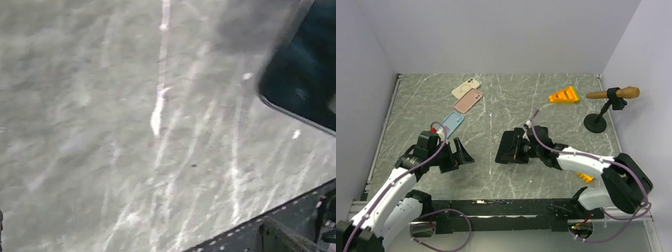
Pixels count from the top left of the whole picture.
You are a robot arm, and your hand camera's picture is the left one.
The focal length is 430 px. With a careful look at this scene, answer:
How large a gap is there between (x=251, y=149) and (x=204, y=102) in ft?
0.266

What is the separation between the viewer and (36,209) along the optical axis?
0.735 ft

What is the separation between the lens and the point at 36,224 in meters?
0.227

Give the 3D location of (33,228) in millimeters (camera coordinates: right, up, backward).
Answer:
(-73, -56, -226)

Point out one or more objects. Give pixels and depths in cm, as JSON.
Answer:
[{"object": "phone", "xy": [322, 70], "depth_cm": 23.1}]

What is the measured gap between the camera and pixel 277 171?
0.393 m

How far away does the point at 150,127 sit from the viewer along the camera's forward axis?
266 mm

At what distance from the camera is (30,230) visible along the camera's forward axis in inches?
8.86

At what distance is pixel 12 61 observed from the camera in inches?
7.62

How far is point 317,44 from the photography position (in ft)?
0.748

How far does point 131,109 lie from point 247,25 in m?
0.107

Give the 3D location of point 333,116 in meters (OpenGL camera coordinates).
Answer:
(0.089, 0.004, -0.237)

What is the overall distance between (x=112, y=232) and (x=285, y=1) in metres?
0.205

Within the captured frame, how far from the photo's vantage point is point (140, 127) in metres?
0.260

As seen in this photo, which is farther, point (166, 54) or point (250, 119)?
point (250, 119)

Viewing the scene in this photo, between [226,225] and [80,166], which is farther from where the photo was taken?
[226,225]

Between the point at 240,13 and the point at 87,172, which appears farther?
the point at 240,13

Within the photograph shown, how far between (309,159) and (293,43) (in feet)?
0.757
